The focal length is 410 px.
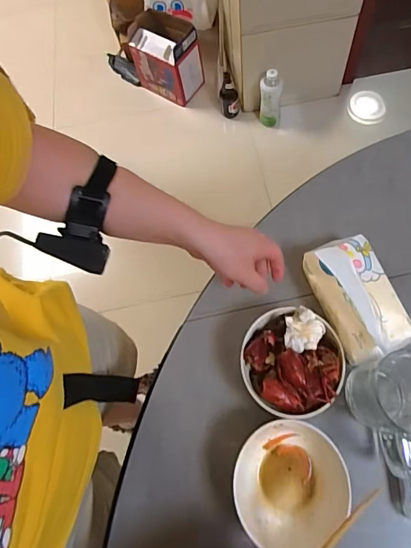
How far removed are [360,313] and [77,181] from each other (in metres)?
0.361

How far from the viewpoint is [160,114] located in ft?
6.053

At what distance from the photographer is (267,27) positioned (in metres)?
1.300

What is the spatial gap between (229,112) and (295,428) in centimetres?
143.4

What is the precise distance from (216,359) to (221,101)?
1384 millimetres

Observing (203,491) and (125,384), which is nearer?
(203,491)

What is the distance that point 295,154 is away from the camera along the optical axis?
5.435 feet

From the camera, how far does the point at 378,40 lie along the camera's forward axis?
5.855 ft

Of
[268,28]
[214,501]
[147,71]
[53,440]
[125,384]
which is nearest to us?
[53,440]

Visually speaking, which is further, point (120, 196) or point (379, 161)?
point (379, 161)

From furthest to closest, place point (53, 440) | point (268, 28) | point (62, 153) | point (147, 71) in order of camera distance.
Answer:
1. point (147, 71)
2. point (268, 28)
3. point (53, 440)
4. point (62, 153)

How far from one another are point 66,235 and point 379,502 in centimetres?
45.3

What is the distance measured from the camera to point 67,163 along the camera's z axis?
38.4cm

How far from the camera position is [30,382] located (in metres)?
0.380

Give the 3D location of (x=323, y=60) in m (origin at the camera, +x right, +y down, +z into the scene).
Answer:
(0.464, -0.842, 1.463)

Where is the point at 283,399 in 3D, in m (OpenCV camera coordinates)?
(0.088, 0.132, 0.498)

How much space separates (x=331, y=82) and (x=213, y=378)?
1478 millimetres

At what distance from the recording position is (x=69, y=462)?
46.6cm

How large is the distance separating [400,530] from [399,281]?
0.279 metres

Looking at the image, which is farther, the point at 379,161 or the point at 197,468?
the point at 379,161

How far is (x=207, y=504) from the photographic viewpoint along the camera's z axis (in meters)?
0.541

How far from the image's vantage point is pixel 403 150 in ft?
2.067

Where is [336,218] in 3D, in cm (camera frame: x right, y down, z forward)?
(20.6, -9.3, 63.6)
